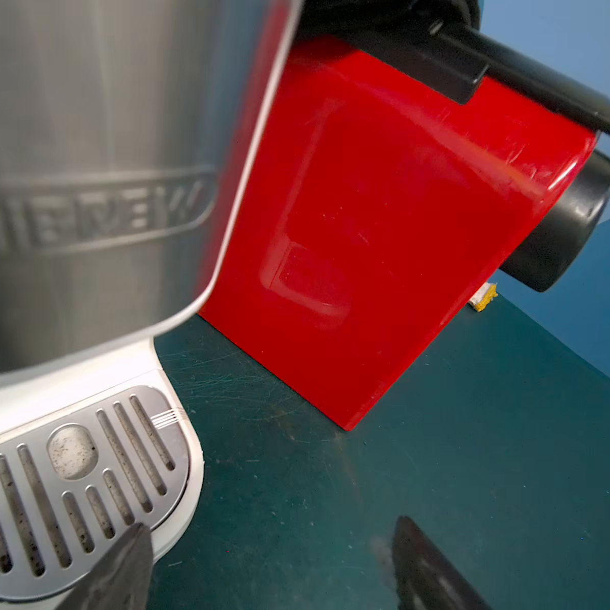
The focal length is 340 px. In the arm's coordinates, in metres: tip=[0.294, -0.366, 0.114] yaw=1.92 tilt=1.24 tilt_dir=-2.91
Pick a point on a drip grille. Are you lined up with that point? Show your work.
Drip grille: pixel (64, 491)
Going straight down, the gripper lands at: (212, 566)
Gap right in the picture ≈ -0.071 m
Gap up in the picture ≈ 0.019 m
Picture right, in the arm's axes = (cos(yaw), sin(yaw)) = (cos(1.92), sin(1.92)) = (-0.342, 0.940)
Picture up, in the arm's axes = (-sin(yaw), cos(yaw)) = (-0.940, -0.342)
Move = gap right × picture right + gap up × picture up = -0.071 × (-0.342, 0.940) + 0.019 × (-0.940, -0.342) = (0.006, -0.073) m
Target = tip + move = (0.294, -0.366) + (0.006, -0.073) = (0.300, -0.439) m
Distance to move = √(0.006² + (-0.073)²) = 0.073 m
Lined up (within 0.02 m)? 0.073 ≥ 0.02, so no
